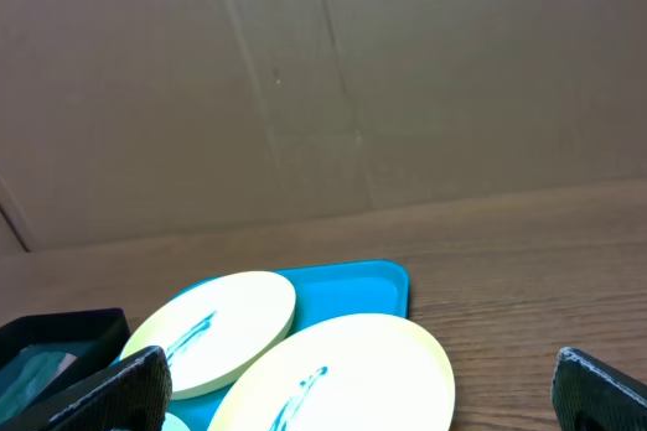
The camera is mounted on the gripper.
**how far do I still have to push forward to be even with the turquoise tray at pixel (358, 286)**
12 inches.

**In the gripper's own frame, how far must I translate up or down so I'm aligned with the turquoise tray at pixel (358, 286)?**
Down 7 inches.

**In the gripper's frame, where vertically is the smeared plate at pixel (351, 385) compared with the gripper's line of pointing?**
Down 7 inches.

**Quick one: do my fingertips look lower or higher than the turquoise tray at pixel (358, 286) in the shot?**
Lower.

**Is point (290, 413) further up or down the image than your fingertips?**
Down.

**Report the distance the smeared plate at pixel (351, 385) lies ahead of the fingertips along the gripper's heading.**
7 inches.

